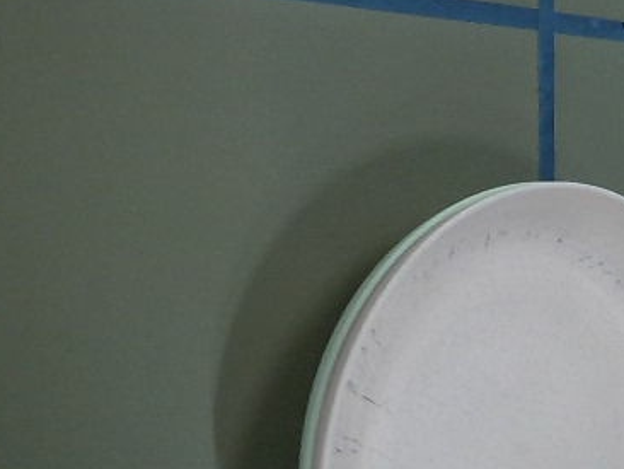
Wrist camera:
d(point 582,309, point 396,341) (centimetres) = 9.8
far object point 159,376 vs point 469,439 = point 469,439
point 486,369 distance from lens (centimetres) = 33.7
